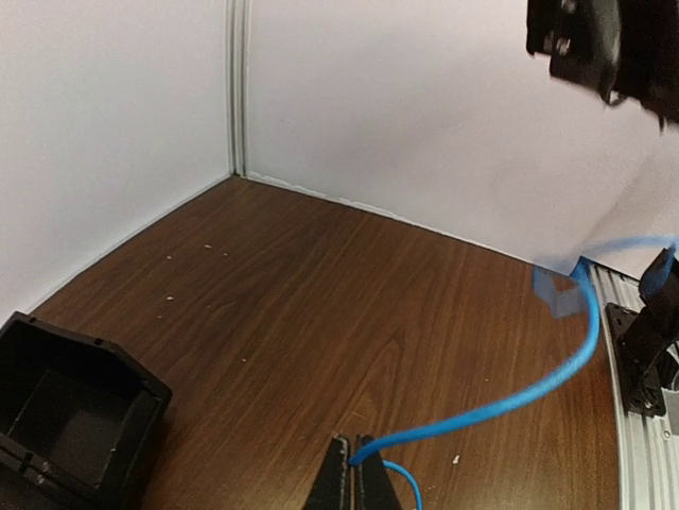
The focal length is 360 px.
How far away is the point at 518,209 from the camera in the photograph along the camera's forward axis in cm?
54.0

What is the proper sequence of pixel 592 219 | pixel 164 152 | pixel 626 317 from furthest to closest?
pixel 164 152
pixel 592 219
pixel 626 317

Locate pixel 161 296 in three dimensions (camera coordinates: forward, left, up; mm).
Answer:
(396, 228, -38)

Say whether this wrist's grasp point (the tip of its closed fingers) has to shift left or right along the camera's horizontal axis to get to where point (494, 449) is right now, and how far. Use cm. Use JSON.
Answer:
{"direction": "right", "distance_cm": 13.3}

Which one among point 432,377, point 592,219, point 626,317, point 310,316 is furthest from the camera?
point 592,219

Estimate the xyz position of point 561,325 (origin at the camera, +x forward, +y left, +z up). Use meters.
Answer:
(0.417, -0.286, -0.080)

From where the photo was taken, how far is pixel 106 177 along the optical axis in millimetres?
439

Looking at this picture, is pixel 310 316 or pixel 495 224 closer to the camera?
pixel 310 316

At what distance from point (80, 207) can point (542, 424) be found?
2.096 ft

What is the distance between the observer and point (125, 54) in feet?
1.26

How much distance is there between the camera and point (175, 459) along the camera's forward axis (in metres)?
0.25

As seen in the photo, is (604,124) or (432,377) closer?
(432,377)

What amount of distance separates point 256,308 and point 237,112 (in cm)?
45.0

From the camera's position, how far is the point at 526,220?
0.54 metres

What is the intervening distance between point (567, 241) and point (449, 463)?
44.6 cm

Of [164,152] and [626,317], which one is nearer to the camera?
[626,317]

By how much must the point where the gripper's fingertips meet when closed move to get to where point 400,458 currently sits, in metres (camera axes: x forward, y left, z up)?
(0.178, -0.043, -0.110)

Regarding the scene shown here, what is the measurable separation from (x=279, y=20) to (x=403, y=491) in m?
0.70

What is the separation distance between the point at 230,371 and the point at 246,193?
1.257 feet

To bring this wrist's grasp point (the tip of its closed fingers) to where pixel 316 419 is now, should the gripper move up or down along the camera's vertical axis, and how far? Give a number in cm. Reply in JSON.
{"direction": "down", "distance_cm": 8.3}

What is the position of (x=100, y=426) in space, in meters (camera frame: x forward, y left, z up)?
(0.252, 0.228, -0.147)

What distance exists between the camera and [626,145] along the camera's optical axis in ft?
1.35

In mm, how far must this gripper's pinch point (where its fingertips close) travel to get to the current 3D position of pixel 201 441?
234

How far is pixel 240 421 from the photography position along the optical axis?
0.29m

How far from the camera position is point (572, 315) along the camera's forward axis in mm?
434

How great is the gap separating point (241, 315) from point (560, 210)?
0.51 metres

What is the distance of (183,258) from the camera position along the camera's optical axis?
0.46 metres
